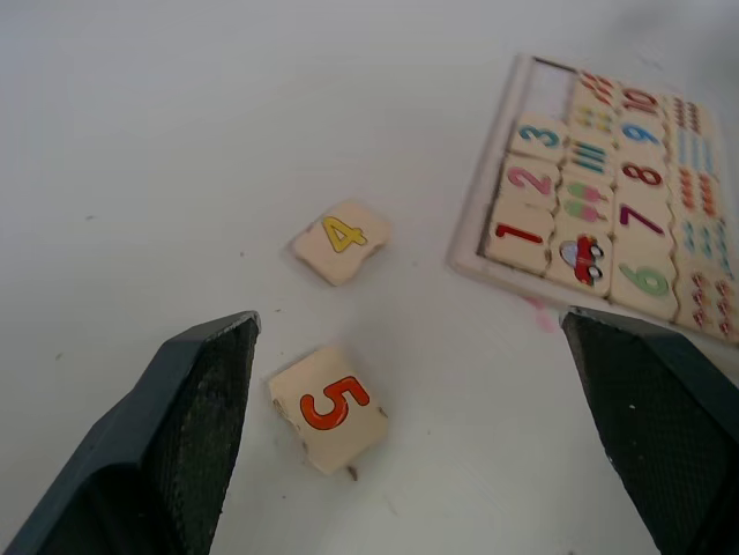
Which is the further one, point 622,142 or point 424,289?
point 622,142

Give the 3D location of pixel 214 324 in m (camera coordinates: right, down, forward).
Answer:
(-0.031, 0.010, 0.091)

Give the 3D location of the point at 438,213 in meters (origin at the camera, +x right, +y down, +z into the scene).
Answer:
(0.031, -0.028, 0.204)

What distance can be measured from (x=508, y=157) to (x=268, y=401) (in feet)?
0.544

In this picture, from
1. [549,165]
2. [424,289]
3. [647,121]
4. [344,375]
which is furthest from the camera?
[647,121]

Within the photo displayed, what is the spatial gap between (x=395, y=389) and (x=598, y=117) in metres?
0.210

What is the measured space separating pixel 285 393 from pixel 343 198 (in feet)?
0.303

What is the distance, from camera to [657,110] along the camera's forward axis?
0.274 meters

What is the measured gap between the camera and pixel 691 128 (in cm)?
26.8

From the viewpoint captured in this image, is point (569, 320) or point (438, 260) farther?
point (438, 260)

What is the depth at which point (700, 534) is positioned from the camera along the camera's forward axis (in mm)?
62

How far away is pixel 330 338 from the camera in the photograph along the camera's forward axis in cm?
16.2

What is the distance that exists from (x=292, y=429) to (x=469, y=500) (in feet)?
0.190

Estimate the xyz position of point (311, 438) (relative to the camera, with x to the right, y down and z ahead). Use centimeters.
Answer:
(-1.7, 4.9, 13.7)

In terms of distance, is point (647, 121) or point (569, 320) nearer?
point (569, 320)

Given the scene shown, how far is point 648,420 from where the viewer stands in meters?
0.072

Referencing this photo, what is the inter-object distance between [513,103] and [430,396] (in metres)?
0.187

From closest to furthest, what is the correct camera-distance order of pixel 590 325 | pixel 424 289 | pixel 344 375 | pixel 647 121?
1. pixel 590 325
2. pixel 344 375
3. pixel 424 289
4. pixel 647 121

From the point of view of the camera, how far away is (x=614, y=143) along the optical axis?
0.814 ft

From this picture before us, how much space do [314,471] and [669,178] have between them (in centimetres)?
23.0

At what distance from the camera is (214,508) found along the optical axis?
0.241 feet

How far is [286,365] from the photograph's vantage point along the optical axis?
0.154 meters

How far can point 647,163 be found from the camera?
24.2 centimetres
